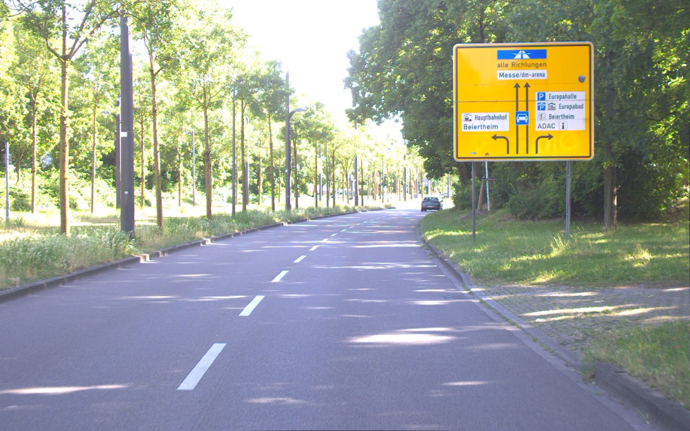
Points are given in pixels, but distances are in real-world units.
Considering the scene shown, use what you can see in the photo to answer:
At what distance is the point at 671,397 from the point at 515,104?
906 inches

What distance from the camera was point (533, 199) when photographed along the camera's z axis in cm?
4185

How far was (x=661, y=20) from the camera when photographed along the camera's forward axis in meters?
24.0

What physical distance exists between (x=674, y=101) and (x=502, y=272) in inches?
693

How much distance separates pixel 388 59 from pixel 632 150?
90.4ft

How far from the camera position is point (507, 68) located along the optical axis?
31.3 meters

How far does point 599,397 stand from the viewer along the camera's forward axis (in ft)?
31.2

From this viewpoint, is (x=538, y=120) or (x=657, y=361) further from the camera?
(x=538, y=120)

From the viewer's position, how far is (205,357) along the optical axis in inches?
455

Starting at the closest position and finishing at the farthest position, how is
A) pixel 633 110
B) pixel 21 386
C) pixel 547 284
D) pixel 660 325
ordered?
pixel 21 386 < pixel 660 325 < pixel 547 284 < pixel 633 110

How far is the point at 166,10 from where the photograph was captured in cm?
2589

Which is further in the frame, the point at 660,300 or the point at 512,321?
the point at 660,300

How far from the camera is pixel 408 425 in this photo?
8.24 meters

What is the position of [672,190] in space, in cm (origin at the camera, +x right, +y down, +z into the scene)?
(1062, -64, 3961)

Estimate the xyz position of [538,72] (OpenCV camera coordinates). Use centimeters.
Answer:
(495, -348, 3115)

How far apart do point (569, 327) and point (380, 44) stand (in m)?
51.6

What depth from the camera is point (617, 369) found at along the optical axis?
10.1m

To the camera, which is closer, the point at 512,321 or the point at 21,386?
the point at 21,386

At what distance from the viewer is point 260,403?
29.8 feet

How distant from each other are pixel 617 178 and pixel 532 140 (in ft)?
19.8

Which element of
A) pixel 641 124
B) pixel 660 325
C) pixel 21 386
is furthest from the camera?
pixel 641 124

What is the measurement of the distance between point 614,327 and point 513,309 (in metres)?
3.02

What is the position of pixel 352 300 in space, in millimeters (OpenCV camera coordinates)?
(136, 1299, 17974)
